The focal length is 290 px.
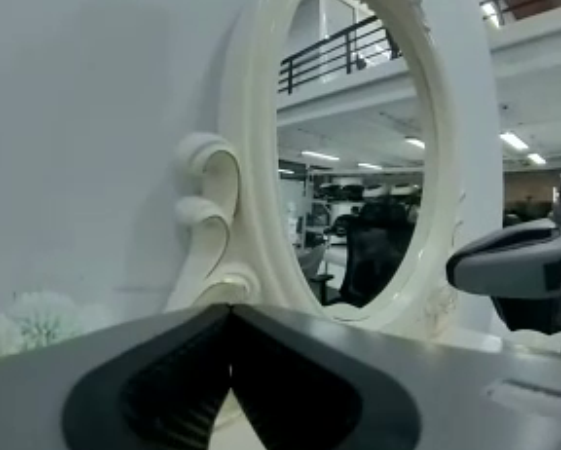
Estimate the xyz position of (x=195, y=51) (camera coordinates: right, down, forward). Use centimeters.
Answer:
(-9.6, -20.2, 29.4)

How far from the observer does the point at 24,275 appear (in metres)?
0.23

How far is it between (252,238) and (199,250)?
0.06 metres

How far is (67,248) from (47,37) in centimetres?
22.2

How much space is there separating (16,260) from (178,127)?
0.22 m

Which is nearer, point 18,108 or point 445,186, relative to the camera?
point 18,108

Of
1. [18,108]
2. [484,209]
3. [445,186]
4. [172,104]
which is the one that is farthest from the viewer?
[484,209]

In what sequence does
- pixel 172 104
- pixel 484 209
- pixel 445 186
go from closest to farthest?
pixel 172 104 → pixel 445 186 → pixel 484 209

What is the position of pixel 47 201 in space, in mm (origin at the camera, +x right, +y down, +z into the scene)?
(-223, -14, 232)

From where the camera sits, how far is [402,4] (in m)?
0.47

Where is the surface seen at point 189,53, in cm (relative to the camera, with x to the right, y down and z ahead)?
(-10.2, -19.8, 29.1)

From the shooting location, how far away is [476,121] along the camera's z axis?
0.81 meters

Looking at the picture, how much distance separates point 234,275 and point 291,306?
86 millimetres

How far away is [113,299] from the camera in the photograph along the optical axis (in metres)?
0.28

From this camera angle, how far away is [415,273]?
0.58 m

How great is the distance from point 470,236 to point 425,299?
0.33m

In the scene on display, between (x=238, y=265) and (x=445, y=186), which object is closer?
(x=238, y=265)

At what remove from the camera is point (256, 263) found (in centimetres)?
31.5

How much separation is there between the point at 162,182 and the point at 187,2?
22.6 cm

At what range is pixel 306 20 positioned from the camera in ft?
1.19

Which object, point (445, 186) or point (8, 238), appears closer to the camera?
point (8, 238)

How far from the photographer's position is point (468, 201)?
749mm

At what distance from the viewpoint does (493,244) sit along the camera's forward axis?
22.0cm
